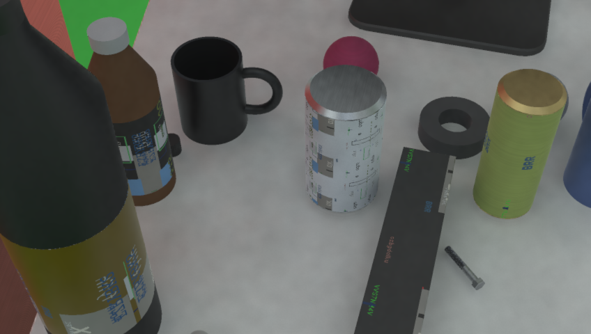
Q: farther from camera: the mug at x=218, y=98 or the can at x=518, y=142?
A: That would be the mug.
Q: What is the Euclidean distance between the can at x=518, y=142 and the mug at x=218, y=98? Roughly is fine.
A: They're about 268 millimetres apart.
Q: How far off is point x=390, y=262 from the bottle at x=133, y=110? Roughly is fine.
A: Best guess: 237 millimetres.
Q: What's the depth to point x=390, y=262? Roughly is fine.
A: Approximately 607 millimetres.
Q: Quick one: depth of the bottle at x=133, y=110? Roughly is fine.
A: About 615 millimetres.
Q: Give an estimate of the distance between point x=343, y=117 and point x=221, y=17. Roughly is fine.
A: Roughly 339 millimetres.
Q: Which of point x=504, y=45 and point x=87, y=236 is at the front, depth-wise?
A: Point x=87, y=236 is closer to the camera.
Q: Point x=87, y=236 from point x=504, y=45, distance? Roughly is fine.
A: Around 528 millimetres.
